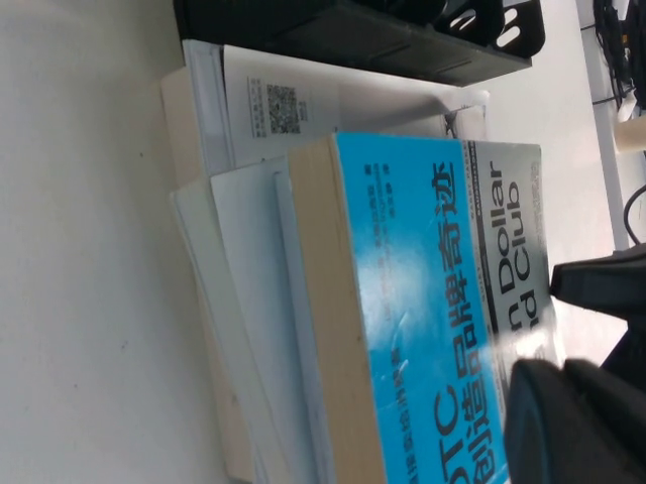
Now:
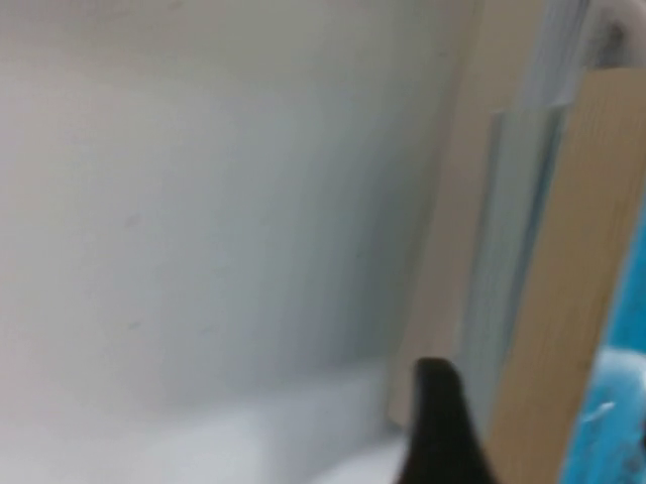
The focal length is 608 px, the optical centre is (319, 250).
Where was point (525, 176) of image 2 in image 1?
[218, 231]
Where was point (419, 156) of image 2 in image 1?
[159, 237]
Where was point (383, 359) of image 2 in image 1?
[191, 426]
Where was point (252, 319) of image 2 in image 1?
[16, 439]
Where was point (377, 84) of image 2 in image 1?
[83, 191]
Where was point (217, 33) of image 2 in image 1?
out of view
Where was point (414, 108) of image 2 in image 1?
[136, 198]
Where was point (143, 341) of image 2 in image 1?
out of view
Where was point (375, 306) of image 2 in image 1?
[163, 381]
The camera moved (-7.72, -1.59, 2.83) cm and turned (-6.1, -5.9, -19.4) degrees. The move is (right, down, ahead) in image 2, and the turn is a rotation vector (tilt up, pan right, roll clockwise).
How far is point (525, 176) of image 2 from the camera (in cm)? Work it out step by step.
In image 1: (218, 231)
Lens distortion: small
Corrected for the turn = (218, 231) rotated by (6.1, 5.9, 19.4) degrees = (302, 145)
Shift in x = 302 - 525 = -223 px
Pixels from centre = 302 - 319 = -17 px
Depth = (focal length * move right - pixels from centre * move ahead) / shift = (608 * (-7.72) - (-17) * 2.83) / (-223) = (-4693.76 - (-48.11)) / (-223) = -4645.65 / (-223) = 20.8 cm
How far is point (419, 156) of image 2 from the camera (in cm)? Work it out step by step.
In image 1: (159, 237)
Lens distortion: small
Corrected for the turn = (159, 237) rotated by (6.1, 5.9, 19.4) degrees = (246, 132)
Shift in x = 246 - 419 = -173 px
Pixels from centre = 246 - 319 = -73 px
Depth = (focal length * move right - pixels from centre * move ahead) / shift = (608 * (-7.72) - (-73) * 2.83) / (-173) = (-4693.76 - (-206.59)) / (-173) = -4487.17 / (-173) = 25.9 cm
